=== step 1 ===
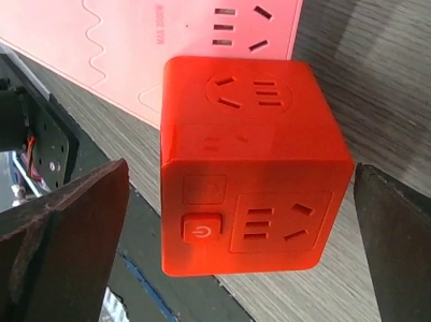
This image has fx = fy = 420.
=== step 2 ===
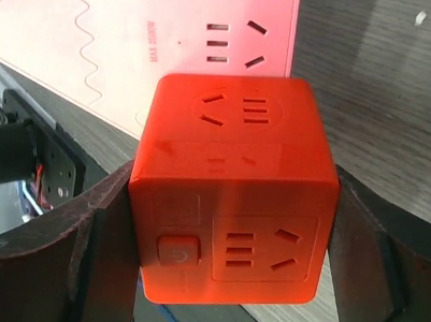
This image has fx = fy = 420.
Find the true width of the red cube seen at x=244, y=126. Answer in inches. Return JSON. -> {"answer_in": 2.2}
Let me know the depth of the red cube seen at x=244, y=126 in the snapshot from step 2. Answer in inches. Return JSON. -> {"answer_in": 5.2}
